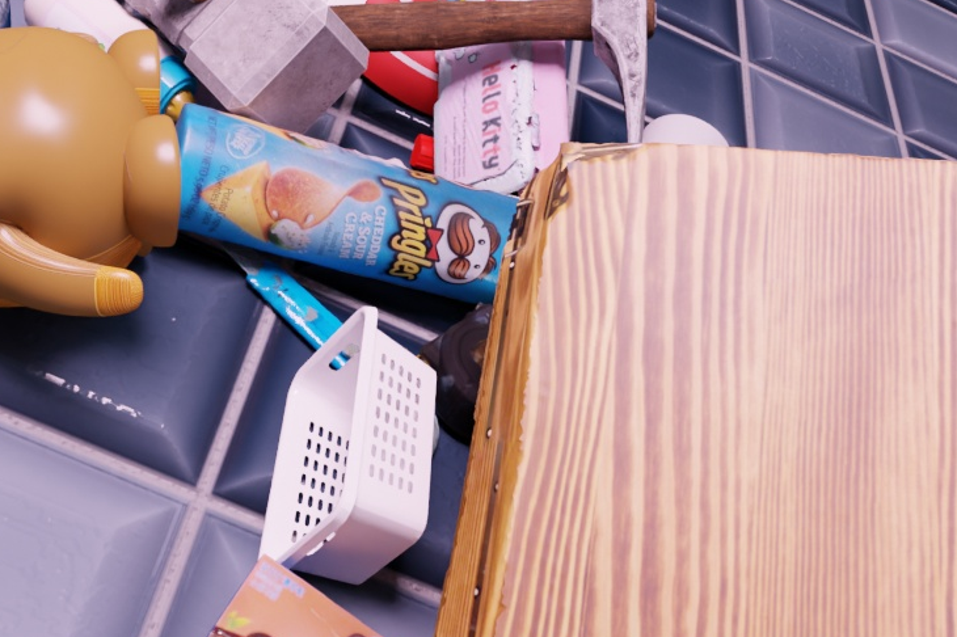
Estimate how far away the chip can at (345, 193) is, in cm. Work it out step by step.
Opposite edges: (180, 165), (505, 254)
True span across the view ≈ 20.0 cm
Span in the image = sqrt((505 - 180)^2 + (254 - 165)^2) = 337 px
Focal length ≈ 1200 px
Distance from the camera = focal length * true span / span in the image = 1200 * 20.0 / 337 = 71.2 cm
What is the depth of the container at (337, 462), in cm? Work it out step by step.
Opposite edges: (372, 306), (325, 578)
True span across the view ≈ 13.6 cm
Span in the image = sqrt((372 - 325)^2 + (578 - 306)^2) = 276 px
Distance from the camera = focal length * true span / span in the image = 1200 * 13.6 / 276 = 59.1 cm
